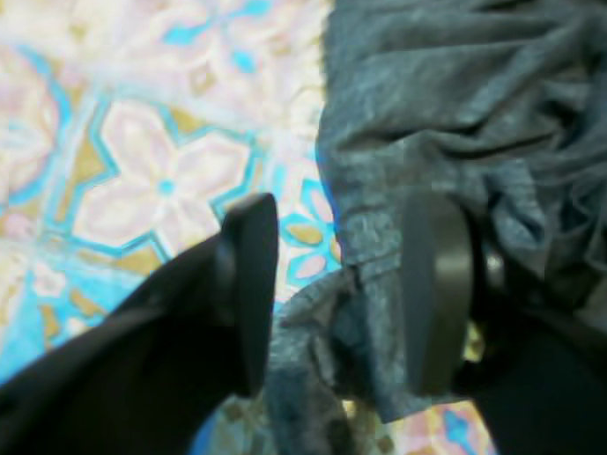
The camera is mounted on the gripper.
Less than 0.1m between the lens and the point at (52, 76)? True or false?
Answer: False
How much distance separates the camera from the point at (260, 189), in m? Number only.
Answer: 0.243
How far away does the point at (84, 454) sit from the point where this was shot, in m? Number only.
Answer: 0.063
Guess how far the point at (244, 33) is from the lens. I need it in m. Number only.
Answer: 0.257
What distance is the point at (387, 380) from the camera at, in m? Number only.
Answer: 0.217
What is the distance between the camera and the point at (15, 129), in m? Number only.
Answer: 0.229
How far is the point at (55, 29) from where the picture was taken, in m? Number only.
Answer: 0.242
